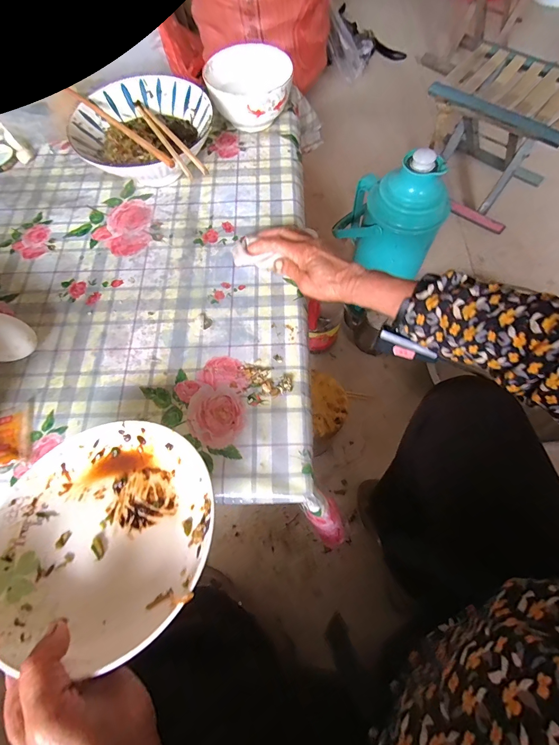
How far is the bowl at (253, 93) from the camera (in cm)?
52.5
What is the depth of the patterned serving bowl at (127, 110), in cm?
48.7
